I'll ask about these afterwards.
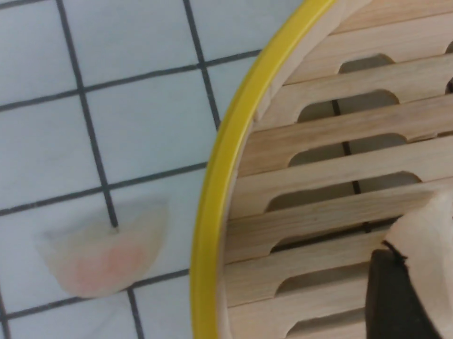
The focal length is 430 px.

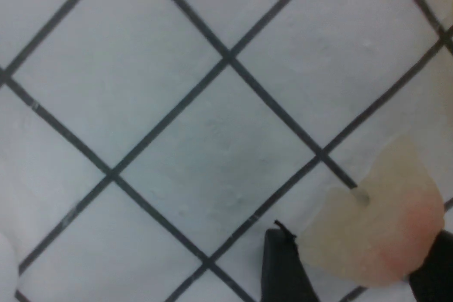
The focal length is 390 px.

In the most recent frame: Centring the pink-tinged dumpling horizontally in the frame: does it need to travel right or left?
left

